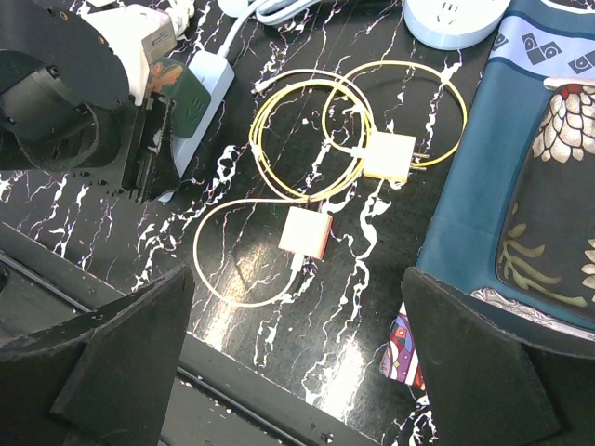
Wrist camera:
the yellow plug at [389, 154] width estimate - 4.2 cm
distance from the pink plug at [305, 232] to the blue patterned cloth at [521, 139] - 22.1 cm
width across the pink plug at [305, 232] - 4.3 cm
